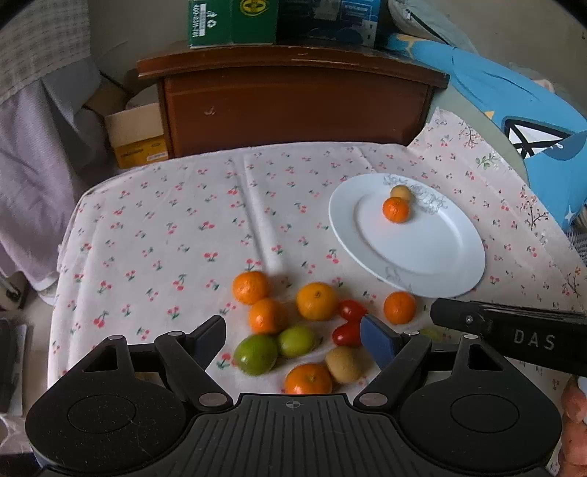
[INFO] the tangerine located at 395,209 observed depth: 11.6 in.
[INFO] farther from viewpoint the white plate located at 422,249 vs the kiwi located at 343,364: The white plate.
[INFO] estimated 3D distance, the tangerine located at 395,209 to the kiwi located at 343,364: 7.5 in.
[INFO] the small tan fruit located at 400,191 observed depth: 12.4 in.
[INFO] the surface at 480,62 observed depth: 10.9 in.
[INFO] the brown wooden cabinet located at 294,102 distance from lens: 14.1 in.
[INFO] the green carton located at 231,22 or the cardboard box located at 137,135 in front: The green carton.
